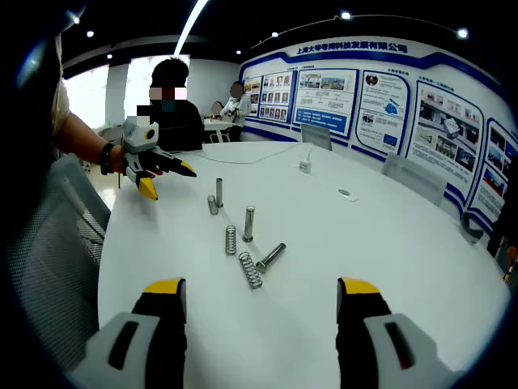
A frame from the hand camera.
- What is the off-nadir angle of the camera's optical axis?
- 63 degrees
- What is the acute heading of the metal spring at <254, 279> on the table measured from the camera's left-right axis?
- 67 degrees
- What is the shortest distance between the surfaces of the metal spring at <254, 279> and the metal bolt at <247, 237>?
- 2.5 centimeters
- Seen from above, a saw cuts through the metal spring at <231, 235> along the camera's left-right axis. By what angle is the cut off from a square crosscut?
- 9 degrees
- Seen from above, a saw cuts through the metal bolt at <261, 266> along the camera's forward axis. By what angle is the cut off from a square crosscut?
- 45 degrees
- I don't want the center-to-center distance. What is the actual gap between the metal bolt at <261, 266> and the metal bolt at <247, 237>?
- 4.1 centimeters
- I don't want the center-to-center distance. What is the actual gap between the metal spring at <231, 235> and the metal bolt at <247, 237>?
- 1.0 centimeters
